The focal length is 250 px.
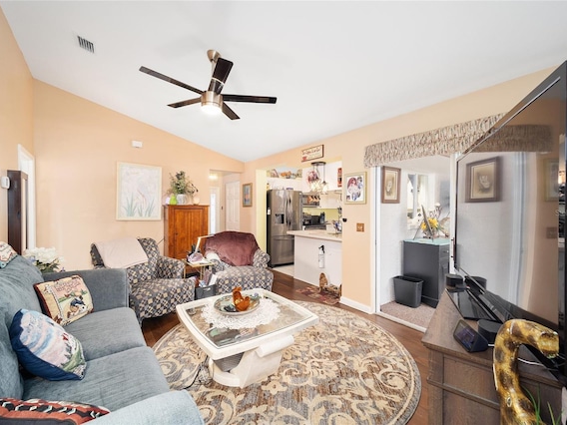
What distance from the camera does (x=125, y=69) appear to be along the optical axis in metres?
2.76

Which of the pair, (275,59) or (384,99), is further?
(384,99)

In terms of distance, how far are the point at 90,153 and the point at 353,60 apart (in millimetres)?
4047

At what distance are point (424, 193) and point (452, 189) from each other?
65.4 inches

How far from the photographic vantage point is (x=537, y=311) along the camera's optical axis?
901mm

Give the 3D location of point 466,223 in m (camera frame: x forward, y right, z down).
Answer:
(1.68, 1.17, 0.07)

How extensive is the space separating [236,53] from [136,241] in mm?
2410

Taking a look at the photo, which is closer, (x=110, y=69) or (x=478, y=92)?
(x=478, y=92)

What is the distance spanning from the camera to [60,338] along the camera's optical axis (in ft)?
3.76

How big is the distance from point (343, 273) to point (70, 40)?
160 inches

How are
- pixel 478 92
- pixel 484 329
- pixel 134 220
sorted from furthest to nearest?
1. pixel 134 220
2. pixel 478 92
3. pixel 484 329

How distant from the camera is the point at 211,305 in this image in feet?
6.74

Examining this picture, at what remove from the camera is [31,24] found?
2.26 meters

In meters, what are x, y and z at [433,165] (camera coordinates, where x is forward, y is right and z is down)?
(3.91, 2.25, -0.71)

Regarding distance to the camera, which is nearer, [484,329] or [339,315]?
[484,329]

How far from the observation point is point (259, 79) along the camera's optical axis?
2.56 meters

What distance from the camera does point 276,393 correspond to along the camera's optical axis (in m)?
1.71

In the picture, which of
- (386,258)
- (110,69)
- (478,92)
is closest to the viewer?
(478,92)

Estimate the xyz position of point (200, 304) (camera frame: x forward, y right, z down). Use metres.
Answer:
(2.11, -0.72, 0.79)

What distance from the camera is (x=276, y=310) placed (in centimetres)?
203

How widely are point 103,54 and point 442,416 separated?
385cm

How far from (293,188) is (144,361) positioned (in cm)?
513

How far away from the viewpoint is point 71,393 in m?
1.07
